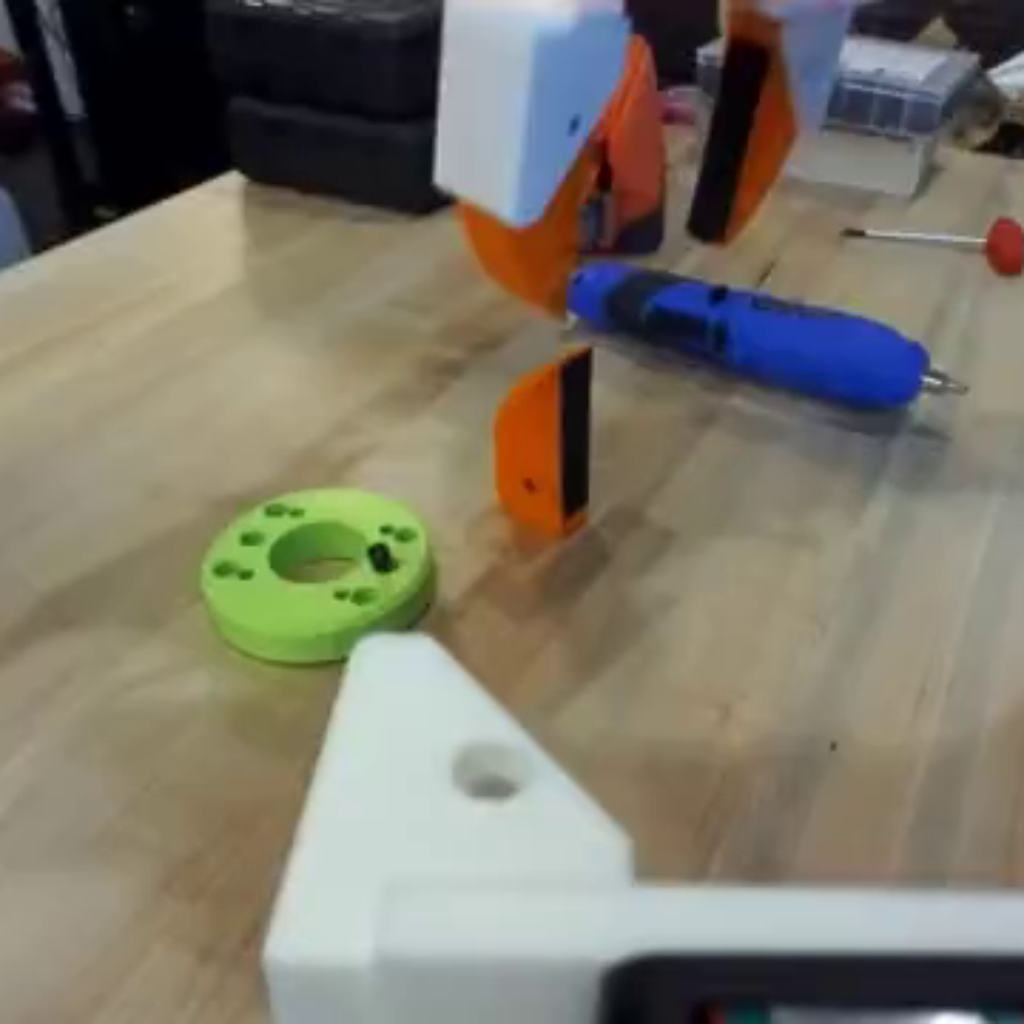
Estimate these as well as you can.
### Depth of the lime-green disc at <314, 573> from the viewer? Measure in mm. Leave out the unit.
424

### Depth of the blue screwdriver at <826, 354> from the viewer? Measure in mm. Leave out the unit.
530

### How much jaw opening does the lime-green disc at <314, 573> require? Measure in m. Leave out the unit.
0.088

